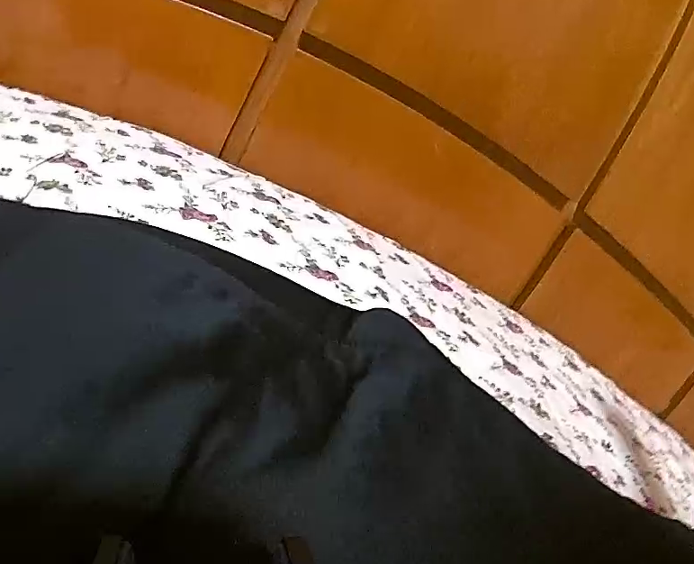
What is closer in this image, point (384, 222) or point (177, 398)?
point (177, 398)

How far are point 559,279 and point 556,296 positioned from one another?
24 mm

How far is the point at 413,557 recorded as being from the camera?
0.562 ft

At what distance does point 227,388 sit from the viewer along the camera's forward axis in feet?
0.59

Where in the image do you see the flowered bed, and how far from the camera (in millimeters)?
(71, 154), 365 millimeters

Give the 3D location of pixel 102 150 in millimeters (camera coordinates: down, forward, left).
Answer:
(-111, 402, 185)

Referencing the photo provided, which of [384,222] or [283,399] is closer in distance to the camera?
[283,399]

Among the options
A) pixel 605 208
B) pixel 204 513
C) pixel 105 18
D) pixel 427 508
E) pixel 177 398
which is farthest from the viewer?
pixel 605 208

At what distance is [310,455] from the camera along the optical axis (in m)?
0.18

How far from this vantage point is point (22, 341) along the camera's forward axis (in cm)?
14.4

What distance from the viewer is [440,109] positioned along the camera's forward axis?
59.1 centimetres

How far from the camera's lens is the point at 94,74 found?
1.720 ft

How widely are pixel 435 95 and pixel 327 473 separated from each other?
0.50 metres

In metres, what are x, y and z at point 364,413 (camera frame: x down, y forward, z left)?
(0.053, 0.224, -0.008)

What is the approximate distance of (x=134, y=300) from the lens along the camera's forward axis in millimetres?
181

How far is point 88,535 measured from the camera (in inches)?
4.42

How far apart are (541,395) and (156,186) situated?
35.5cm

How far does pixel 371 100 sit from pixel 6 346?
1.660ft
